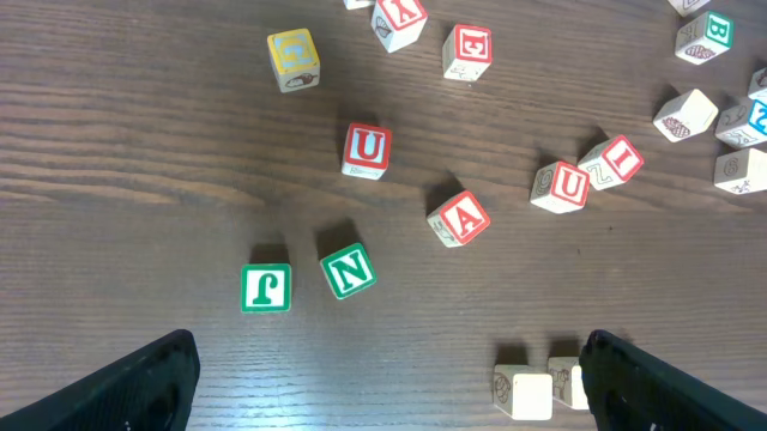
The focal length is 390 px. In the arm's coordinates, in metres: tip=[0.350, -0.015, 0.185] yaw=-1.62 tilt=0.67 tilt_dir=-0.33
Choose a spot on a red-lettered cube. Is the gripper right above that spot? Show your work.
Red-lettered cube: at (459, 219)
Going straight down, the gripper lands at: (328, 309)
Gap right in the image ≈ 0.088 m
Gap up in the image ≈ 0.063 m
Image right, in the arm's axes = (cos(yaw), sin(yaw)) = (cos(-1.62), sin(-1.62)) = (-0.049, -0.999)
Image up, in the arm's axes = (-sin(yaw), cos(yaw)) = (0.999, -0.049)
Move = gap right × image right + gap up × image up = 0.088 × (-0.049, -0.999) + 0.063 × (0.999, -0.049) = (0.059, -0.091) m
New position = tip + move = (0.350, -0.015) + (0.059, -0.091) = (0.409, -0.106) m
Distance to move = √(0.059² + (-0.091)²) = 0.108 m
Lined up (within 0.02 m)? 0.108 ≥ 0.02, so no
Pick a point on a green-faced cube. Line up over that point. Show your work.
Green-faced cube: at (267, 280)
Going straight down, the gripper lands at: (328, 309)
Gap right in the image ≈ -0.041 m
Gap up in the image ≈ 0.019 m
Image right, in the arm's axes = (cos(yaw), sin(yaw)) = (cos(-1.62), sin(-1.62)) = (-0.049, -0.999)
Image up, in the arm's axes = (-sin(yaw), cos(yaw)) = (0.999, -0.049)
Move = gap right × image right + gap up × image up = -0.041 × (-0.049, -0.999) + 0.019 × (0.999, -0.049) = (0.021, 0.040) m
New position = tip + move = (0.350, -0.015) + (0.021, 0.040) = (0.371, 0.025) m
Distance to move = √(0.021² + 0.040²) = 0.045 m
Already lined up (within 0.02 m)? 0.045 ≥ 0.02, so no
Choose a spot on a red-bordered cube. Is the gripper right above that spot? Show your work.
Red-bordered cube: at (368, 138)
Going straight down, the gripper lands at: (328, 309)
Gap right in the image ≈ 0.022 m
Gap up in the image ≈ 0.118 m
Image right, in the arm's axes = (cos(yaw), sin(yaw)) = (cos(-1.62), sin(-1.62)) = (-0.049, -0.999)
Image up, in the arm's axes = (-sin(yaw), cos(yaw)) = (0.999, -0.049)
Move = gap right × image right + gap up × image up = 0.022 × (-0.049, -0.999) + 0.118 × (0.999, -0.049) = (0.117, -0.028) m
New position = tip + move = (0.350, -0.015) + (0.117, -0.028) = (0.467, -0.043) m
Distance to move = √(0.117² + (-0.028)²) = 0.120 m
Lined up (within 0.02 m)? 0.120 ≥ 0.02, so no
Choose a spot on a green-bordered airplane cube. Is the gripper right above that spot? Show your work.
Green-bordered airplane cube: at (707, 35)
Going straight down, the gripper lands at: (328, 309)
Gap right in the image ≈ 0.332 m
Gap up in the image ≈ 0.243 m
Image right, in the arm's axes = (cos(yaw), sin(yaw)) = (cos(-1.62), sin(-1.62)) = (-0.049, -0.999)
Image up, in the arm's axes = (-sin(yaw), cos(yaw)) = (0.999, -0.049)
Move = gap right × image right + gap up × image up = 0.332 × (-0.049, -0.999) + 0.243 × (0.999, -0.049) = (0.226, -0.344) m
New position = tip + move = (0.350, -0.015) + (0.226, -0.344) = (0.576, -0.359) m
Distance to move = √(0.226² + (-0.344)²) = 0.412 m
Lined up (within 0.02 m)? 0.412 ≥ 0.02, so no
